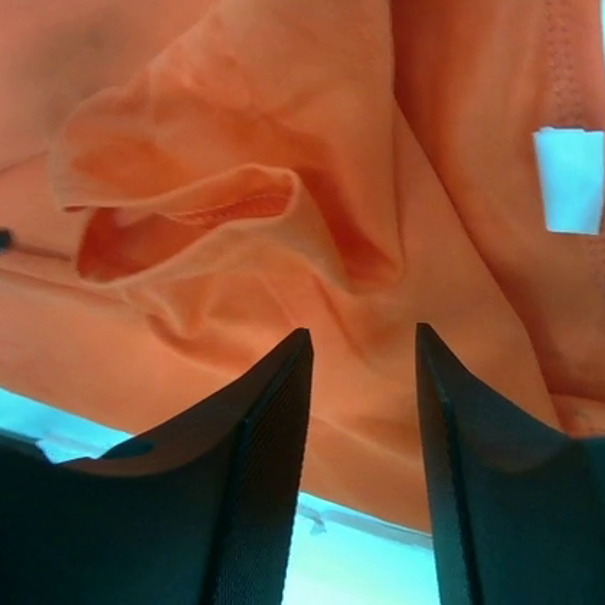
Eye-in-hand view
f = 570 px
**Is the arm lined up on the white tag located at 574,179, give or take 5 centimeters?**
no

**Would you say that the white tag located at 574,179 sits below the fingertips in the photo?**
no

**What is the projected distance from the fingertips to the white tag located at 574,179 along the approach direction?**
2.5 centimeters

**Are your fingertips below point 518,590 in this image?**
no

